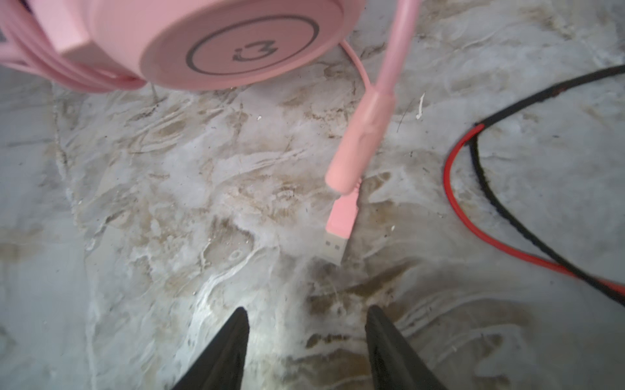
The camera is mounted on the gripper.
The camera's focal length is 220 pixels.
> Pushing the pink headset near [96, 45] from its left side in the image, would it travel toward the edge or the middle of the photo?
the middle
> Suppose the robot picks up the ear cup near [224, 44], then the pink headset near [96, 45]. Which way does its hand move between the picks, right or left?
left
